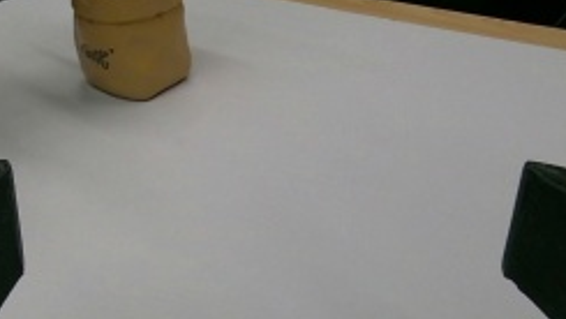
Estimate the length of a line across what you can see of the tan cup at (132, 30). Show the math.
Real size ~ 7.7 cm
Endpoints: (74, 38), (184, 23)
Apparent size = sqrt((184 - 74)**2 + (38 - 23)**2) = 111 px
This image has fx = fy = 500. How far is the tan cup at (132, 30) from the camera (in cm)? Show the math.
Depth = focal length * real size / apparent size = 500 * 7.7 / 111 = 34.7 cm
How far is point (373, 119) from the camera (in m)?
0.31
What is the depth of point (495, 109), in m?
0.30
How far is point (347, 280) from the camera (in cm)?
20.9
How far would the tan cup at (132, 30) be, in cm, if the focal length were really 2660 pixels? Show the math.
Depth = focal length * real size / apparent size = 2660 * 7.7 / 111 = 184.5 cm
